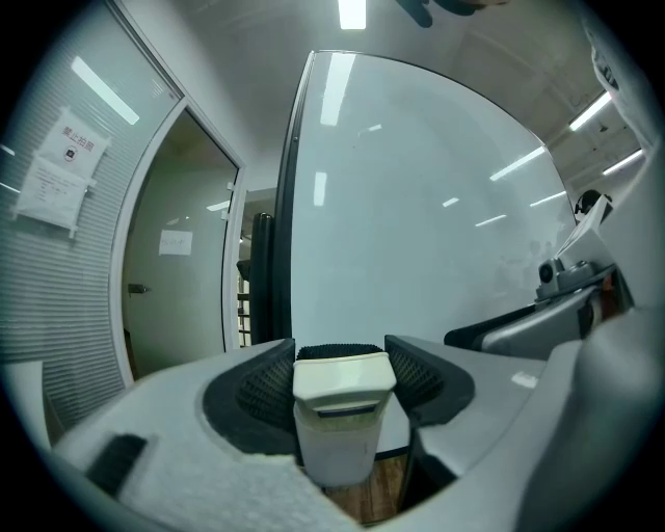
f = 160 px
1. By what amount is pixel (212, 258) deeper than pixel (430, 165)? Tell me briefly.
Approximately 40.6 inches.
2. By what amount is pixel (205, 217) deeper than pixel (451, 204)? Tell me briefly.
Approximately 36.6 inches.
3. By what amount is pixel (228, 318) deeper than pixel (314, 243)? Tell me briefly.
Approximately 43.0 inches.
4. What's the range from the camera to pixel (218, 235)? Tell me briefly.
Looks like 50.0 inches.
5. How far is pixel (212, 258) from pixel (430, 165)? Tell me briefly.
Roughly 63.6 inches in a straight line.
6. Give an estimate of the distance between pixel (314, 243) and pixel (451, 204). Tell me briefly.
They're about 7.3 inches apart.
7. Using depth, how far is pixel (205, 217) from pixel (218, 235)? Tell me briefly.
Best guess: 8.5 inches.
